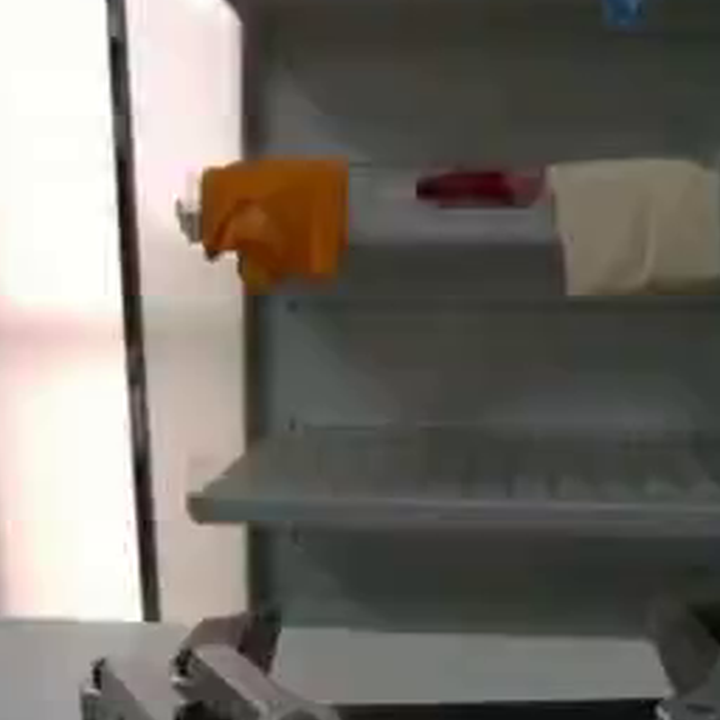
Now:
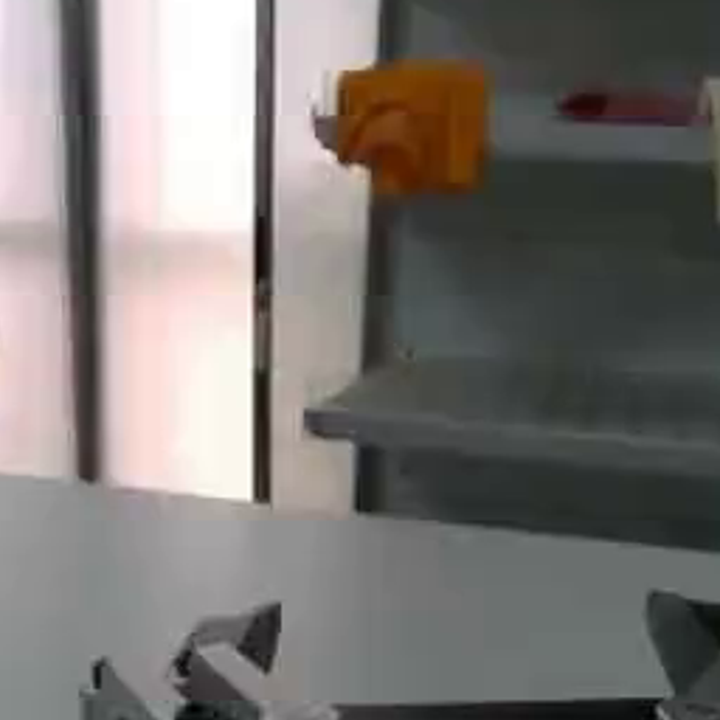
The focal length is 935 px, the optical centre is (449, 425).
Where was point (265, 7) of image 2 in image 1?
[123, 117]
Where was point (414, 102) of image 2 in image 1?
[276, 200]
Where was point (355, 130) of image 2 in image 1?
[220, 226]
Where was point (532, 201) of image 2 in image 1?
[401, 273]
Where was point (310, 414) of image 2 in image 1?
[195, 498]
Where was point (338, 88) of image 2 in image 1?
[202, 185]
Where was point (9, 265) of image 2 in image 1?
out of view
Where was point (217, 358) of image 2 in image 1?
[103, 438]
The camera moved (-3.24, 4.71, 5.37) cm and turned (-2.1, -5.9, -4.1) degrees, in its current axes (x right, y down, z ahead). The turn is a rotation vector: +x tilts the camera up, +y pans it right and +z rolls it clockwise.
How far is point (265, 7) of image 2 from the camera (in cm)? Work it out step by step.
In image 1: (123, 117)
Lens distortion: small
Without the rotation = (123, 117) rotated by (2.1, 5.9, 4.1) degrees = (247, 69)
Parallax in y = 69 − 7 = 62 px
Pixels from centre = 69 − 425 = -356 px
Depth = (focal length × move down − pixels from centre × move ahead) / parallax = (935 × 4.71 − (-356) × 5.37) / 62 = (4403.85 − (-1911.72)) / 62 = 6315.57 / 62 = 101.9 cm
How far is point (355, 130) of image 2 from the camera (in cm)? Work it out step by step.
In image 1: (220, 226)
Lens distortion: small
Without the rotation = (220, 226) rotated by (2.1, 5.9, 4.1) degrees = (334, 182)
Parallax in y = 182 − 130 = 52 px
Pixels from centre = 182 − 425 = -243 px
Depth = (focal length × move down − pixels from centre × move ahead) / parallax = (935 × 4.71 − (-243) × 5.37) / 52 = (4403.85 − (-1304.91)) / 52 = 5708.76 / 52 = 109.8 cm
